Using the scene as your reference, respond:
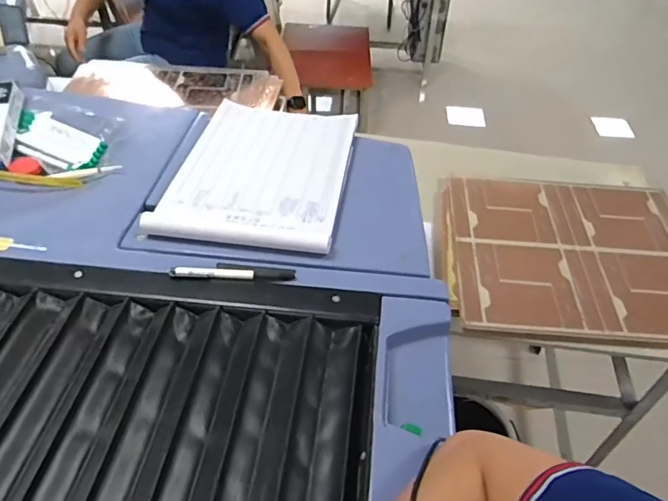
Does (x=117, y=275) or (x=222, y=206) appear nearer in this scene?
(x=117, y=275)

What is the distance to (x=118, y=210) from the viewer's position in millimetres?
642

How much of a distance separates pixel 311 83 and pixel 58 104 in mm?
1666

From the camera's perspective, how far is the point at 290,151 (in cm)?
71.3

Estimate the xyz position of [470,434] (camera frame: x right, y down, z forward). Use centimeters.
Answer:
(11.2, 15.0, 40.3)

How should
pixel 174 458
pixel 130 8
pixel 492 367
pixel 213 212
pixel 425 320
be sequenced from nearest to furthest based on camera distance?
pixel 174 458, pixel 425 320, pixel 213 212, pixel 492 367, pixel 130 8

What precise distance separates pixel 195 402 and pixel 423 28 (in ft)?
8.186

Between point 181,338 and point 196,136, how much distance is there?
0.331 m

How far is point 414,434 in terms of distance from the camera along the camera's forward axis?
454 millimetres

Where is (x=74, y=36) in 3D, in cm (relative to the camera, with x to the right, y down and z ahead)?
(-78.3, -64.9, 159.3)

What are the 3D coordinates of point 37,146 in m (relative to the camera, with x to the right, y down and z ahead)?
(-0.421, -0.149, 0.752)

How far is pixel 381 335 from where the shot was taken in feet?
1.690

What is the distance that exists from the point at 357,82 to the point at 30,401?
201.9 cm

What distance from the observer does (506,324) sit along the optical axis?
0.770m

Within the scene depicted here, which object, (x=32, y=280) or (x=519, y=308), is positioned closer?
(x=32, y=280)

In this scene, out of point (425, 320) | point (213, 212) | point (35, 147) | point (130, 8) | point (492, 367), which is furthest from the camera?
point (130, 8)

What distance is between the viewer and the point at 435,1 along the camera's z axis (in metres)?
2.432

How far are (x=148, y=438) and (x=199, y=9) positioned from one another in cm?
139.6

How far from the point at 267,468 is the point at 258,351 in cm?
11.5

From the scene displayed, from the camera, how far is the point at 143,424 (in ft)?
1.507

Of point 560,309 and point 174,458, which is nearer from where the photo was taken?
point 174,458

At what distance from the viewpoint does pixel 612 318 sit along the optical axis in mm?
779

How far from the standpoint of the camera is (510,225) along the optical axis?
36.60 inches
